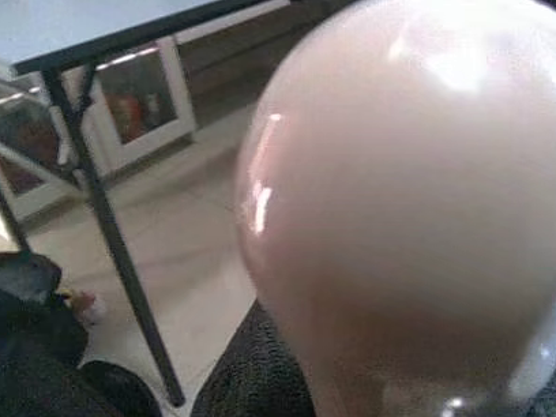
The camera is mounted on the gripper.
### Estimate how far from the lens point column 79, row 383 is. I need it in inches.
33.7in

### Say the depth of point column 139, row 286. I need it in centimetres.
90.3cm

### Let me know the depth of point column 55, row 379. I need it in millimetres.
865mm

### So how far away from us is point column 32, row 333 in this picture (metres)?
0.990m

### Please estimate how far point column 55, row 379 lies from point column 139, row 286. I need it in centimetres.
17.9cm

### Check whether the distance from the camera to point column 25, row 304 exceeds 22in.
Yep

